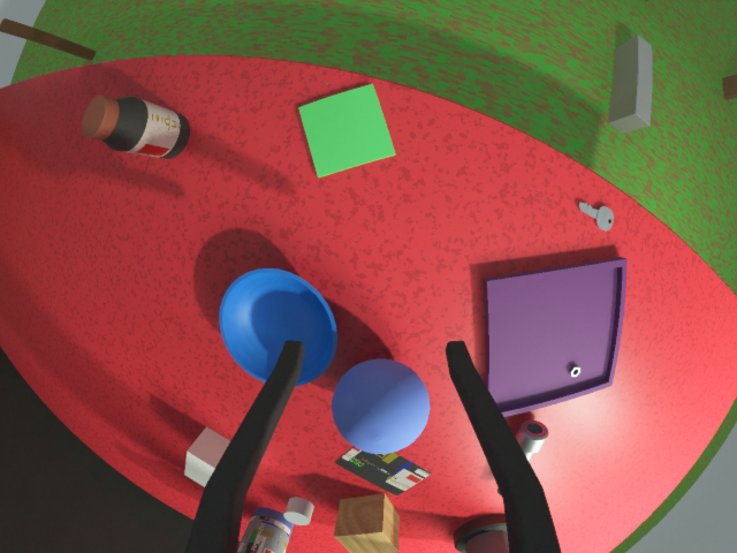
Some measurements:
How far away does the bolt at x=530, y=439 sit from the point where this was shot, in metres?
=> 0.214
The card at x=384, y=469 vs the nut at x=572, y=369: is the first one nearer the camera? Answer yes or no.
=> no
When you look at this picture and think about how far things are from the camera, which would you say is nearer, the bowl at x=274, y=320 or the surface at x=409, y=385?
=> surface at x=409, y=385
